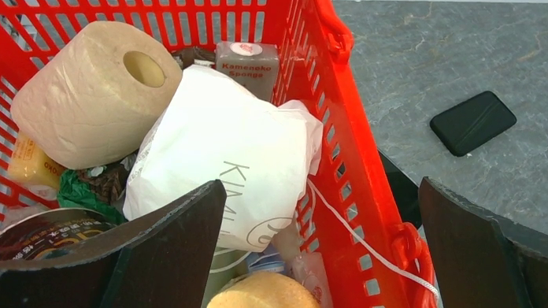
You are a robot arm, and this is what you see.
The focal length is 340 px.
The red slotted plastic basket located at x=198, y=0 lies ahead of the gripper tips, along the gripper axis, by 261 mm.
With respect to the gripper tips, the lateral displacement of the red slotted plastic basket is 130 mm left.
